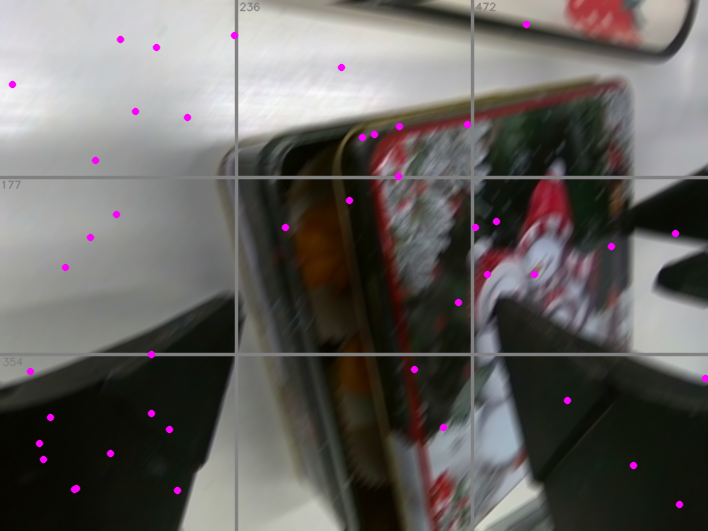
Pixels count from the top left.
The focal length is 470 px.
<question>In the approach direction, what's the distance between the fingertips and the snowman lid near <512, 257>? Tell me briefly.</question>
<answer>Something like 2.9 centimeters.</answer>
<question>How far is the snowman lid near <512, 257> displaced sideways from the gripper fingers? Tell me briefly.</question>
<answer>From here, 5.5 centimeters to the right.</answer>
